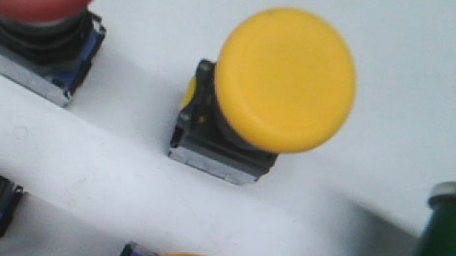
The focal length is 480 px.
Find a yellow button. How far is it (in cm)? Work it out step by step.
Pixel: (285, 73)
Edge pixels: (285, 9), (285, 152)
Size in pixels = 152 - 9 = 143 px
Real size ≈ 3.9 cm
Depth = focal length · real size / size in pixels = 480 · 3.9 / 143 = 13.1 cm
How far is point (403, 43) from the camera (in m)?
0.225
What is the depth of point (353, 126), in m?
0.216
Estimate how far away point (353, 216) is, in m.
0.210
